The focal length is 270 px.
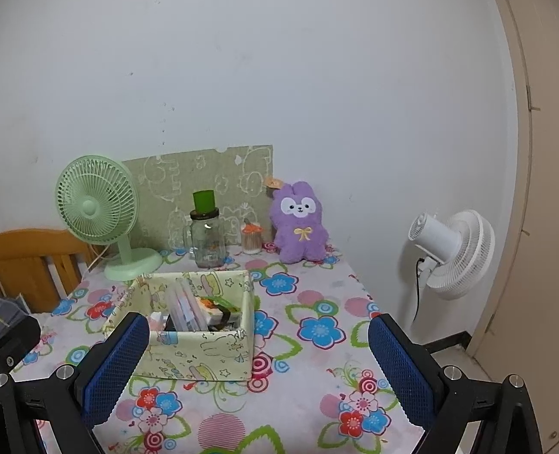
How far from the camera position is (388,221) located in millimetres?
828

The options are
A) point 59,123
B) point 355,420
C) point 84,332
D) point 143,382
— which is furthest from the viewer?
point 59,123

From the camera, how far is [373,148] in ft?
2.444

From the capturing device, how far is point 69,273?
70.3 centimetres

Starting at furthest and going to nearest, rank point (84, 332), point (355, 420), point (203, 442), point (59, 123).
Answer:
1. point (59, 123)
2. point (84, 332)
3. point (355, 420)
4. point (203, 442)

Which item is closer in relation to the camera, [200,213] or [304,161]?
[200,213]

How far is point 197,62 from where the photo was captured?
1.968 ft

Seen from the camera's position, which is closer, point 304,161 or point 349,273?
point 349,273

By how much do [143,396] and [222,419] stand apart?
12.1cm

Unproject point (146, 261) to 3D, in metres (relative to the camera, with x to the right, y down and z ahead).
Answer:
(-0.353, 0.091, 0.639)

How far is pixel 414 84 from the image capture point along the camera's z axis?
0.691 metres

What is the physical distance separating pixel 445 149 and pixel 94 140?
114.6 centimetres

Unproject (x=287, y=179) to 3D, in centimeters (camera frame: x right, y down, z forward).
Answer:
(2.5, -13.6, 74.6)

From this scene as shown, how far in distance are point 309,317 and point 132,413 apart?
1.087ft

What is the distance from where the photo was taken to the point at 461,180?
2.693 ft

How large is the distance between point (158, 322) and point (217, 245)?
0.926ft

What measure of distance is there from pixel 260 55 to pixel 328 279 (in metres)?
0.608

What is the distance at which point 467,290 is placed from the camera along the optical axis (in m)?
0.597

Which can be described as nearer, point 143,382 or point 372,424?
point 372,424

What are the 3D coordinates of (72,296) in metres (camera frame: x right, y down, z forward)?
(-0.510, 0.167, 0.492)

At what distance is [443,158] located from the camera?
78.4 cm

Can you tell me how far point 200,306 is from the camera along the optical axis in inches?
13.84

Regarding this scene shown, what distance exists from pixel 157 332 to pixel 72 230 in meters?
0.427
